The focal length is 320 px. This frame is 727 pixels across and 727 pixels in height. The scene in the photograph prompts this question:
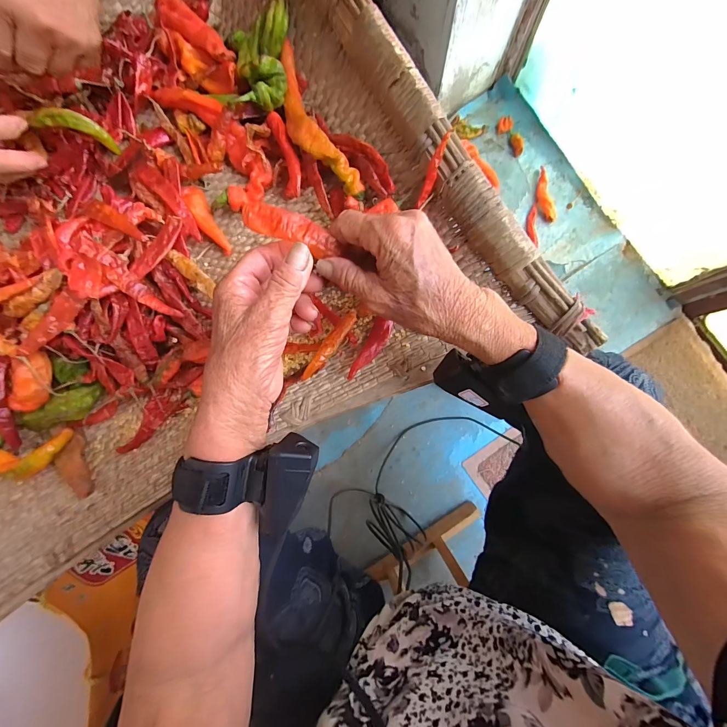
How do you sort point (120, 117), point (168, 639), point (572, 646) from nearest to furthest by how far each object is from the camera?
point (168, 639) → point (572, 646) → point (120, 117)

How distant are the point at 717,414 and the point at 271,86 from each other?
3.240ft

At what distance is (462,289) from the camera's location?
217 millimetres

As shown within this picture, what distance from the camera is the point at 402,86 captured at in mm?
293

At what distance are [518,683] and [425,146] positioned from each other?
1.439 feet

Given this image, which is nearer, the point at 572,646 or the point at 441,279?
the point at 441,279

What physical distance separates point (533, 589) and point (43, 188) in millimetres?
689

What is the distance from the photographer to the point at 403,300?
0.22 meters

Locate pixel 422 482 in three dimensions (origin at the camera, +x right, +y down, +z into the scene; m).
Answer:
(0.129, 0.258, 0.694)

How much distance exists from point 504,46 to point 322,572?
1.05 metres

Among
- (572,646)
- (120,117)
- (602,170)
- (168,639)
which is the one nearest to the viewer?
(168,639)

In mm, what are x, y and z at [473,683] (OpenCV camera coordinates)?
(82, 237, 237)

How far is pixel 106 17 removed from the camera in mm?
380

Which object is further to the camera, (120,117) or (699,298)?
(699,298)

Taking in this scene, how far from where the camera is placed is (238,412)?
207 millimetres

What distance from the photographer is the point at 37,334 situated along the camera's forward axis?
28.5 cm

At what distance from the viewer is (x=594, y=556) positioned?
278 millimetres

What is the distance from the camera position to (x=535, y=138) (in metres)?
0.78

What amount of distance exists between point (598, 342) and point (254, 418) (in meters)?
0.30

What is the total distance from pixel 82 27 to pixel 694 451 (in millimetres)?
557

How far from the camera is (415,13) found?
0.66m

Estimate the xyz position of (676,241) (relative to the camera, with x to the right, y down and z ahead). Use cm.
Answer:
(70.0, -27.3, 71.6)

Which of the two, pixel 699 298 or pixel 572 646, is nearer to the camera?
pixel 572 646
